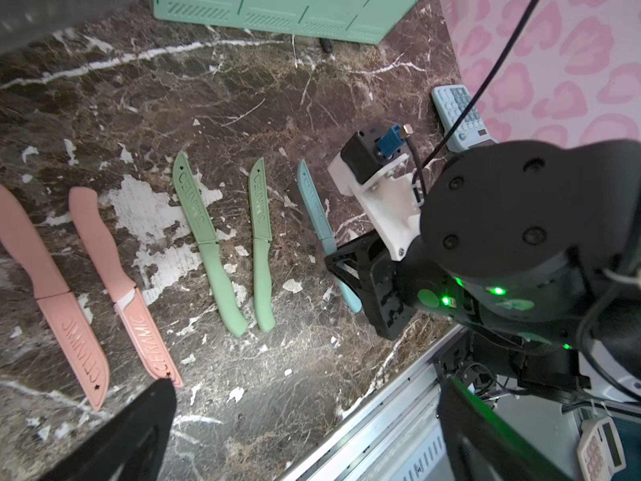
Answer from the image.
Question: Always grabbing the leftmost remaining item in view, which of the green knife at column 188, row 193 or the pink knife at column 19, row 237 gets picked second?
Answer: The green knife.

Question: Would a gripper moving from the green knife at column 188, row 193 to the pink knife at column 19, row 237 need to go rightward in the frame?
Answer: No.

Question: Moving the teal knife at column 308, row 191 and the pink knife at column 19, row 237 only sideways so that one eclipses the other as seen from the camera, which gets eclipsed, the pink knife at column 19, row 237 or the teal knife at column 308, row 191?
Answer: The teal knife.

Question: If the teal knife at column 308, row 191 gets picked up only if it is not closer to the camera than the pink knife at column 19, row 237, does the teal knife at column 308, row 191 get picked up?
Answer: Yes.

